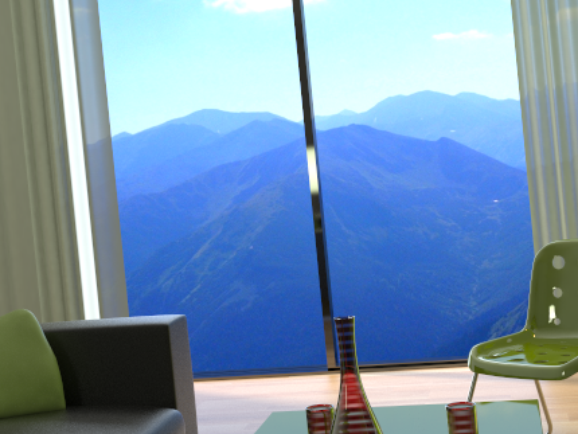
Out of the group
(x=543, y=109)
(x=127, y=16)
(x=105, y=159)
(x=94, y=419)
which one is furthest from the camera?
(x=127, y=16)

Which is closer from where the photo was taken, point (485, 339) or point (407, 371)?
point (407, 371)

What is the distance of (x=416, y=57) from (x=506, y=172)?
4.88ft

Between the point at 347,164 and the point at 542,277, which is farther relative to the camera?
the point at 347,164

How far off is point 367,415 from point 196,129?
9.77 meters

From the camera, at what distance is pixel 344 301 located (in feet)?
41.0

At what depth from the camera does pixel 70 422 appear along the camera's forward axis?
12.1ft

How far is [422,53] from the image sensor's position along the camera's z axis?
40.3 feet

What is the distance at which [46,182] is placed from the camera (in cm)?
639

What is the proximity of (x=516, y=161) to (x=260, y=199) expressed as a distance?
263 centimetres

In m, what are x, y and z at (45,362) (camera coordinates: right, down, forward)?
(-0.81, 0.48, 3.94)

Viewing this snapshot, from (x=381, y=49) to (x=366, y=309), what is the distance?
270 centimetres

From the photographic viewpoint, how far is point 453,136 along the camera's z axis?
1227 cm

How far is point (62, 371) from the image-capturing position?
4095 mm

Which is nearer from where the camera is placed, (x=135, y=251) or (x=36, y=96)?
(x=36, y=96)

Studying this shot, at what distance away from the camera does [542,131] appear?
19.4 feet

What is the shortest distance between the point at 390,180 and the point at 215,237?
6.24 ft

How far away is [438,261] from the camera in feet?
40.6

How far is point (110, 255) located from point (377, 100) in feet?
21.2

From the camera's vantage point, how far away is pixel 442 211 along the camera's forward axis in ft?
40.5

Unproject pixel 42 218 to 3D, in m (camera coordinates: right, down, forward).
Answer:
(-1.34, 0.01, 6.39)

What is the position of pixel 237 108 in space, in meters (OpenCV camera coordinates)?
(-0.54, -1.14, 12.42)

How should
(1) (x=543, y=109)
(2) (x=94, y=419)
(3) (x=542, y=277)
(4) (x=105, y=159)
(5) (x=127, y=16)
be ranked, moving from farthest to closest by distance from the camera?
(5) (x=127, y=16)
(4) (x=105, y=159)
(1) (x=543, y=109)
(3) (x=542, y=277)
(2) (x=94, y=419)
